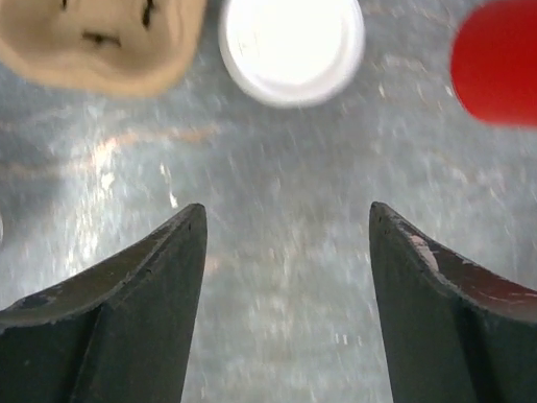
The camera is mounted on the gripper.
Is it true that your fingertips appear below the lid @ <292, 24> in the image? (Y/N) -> Y
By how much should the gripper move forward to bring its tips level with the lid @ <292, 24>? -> Approx. 0.166 meters
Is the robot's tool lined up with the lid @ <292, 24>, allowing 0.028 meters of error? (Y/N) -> N
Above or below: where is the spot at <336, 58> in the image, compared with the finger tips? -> Above
